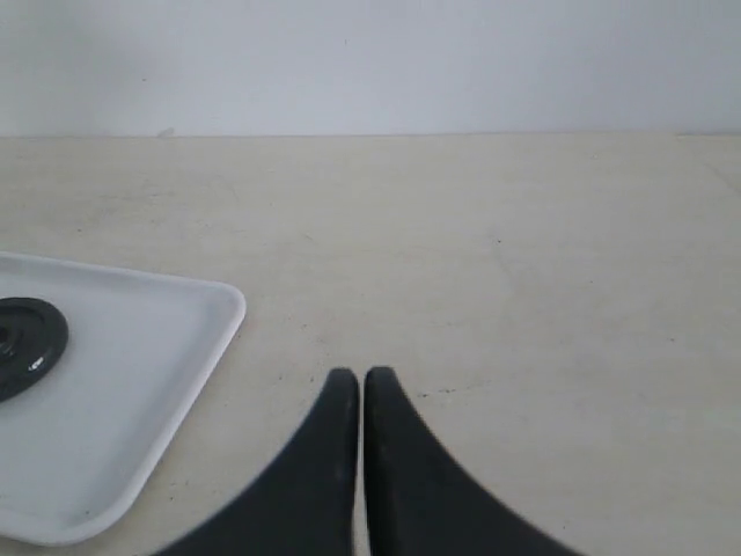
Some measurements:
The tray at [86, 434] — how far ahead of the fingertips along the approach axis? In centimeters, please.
~16.9 cm
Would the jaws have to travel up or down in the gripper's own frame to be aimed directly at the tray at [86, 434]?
down
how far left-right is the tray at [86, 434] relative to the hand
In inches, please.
6.2 in to the left
